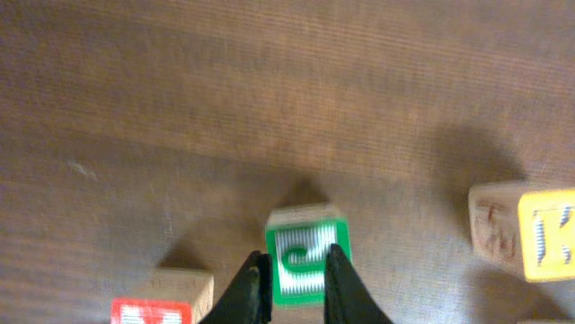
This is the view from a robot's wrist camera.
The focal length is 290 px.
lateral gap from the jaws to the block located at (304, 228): right: 0.7 cm
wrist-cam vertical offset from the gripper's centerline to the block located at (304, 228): up: 0.3 cm
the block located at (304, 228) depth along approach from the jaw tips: 1.5 cm
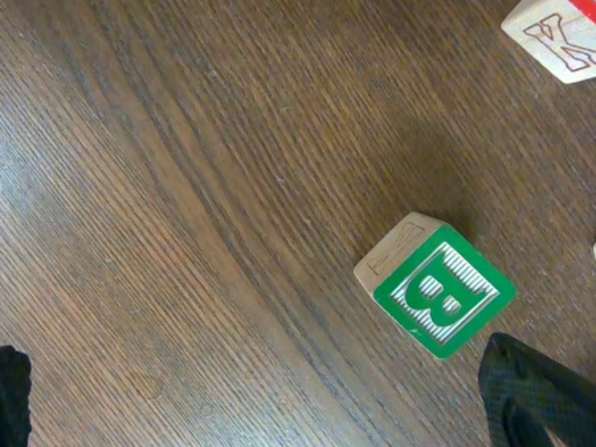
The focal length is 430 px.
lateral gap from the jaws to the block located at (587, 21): right: 9.6 cm
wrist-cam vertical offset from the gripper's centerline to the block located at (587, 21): up: 6.9 cm
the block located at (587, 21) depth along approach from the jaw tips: 5.9 cm
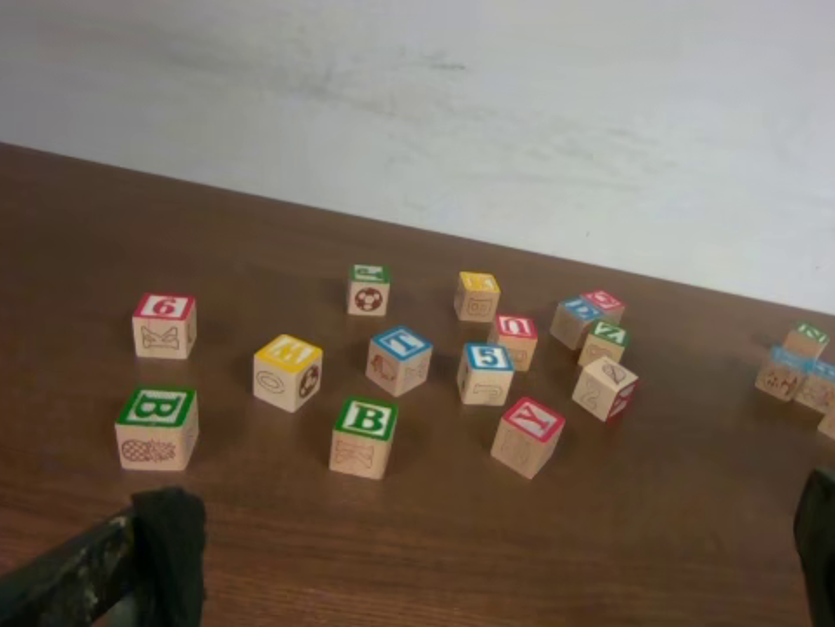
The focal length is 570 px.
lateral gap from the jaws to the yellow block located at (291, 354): left: 11.6 cm
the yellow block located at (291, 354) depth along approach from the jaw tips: 22.5 cm
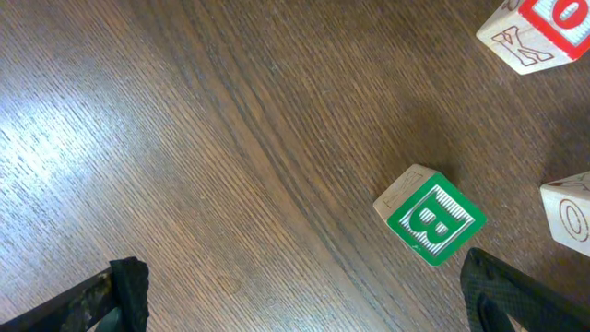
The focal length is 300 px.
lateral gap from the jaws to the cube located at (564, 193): right: 15.4 cm
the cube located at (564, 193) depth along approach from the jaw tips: 7.5 cm
